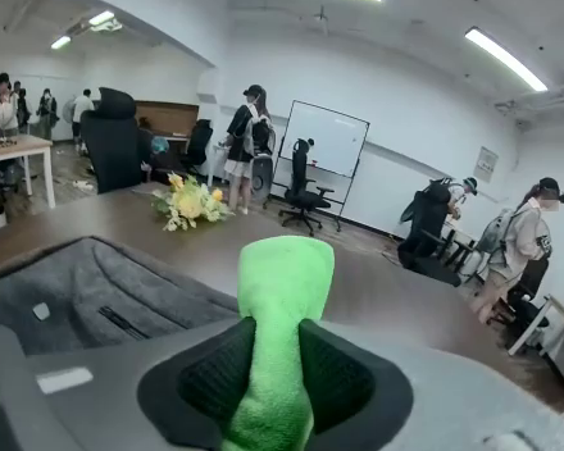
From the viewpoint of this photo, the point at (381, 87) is 8.1 ft away.
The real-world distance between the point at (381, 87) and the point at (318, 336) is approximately 11.9 ft.
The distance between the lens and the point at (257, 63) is 8.9 ft.
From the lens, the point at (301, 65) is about 8.6 ft away.
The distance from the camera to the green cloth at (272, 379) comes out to 0.3 ft.
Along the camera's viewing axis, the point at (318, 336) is 0.3 ft out.
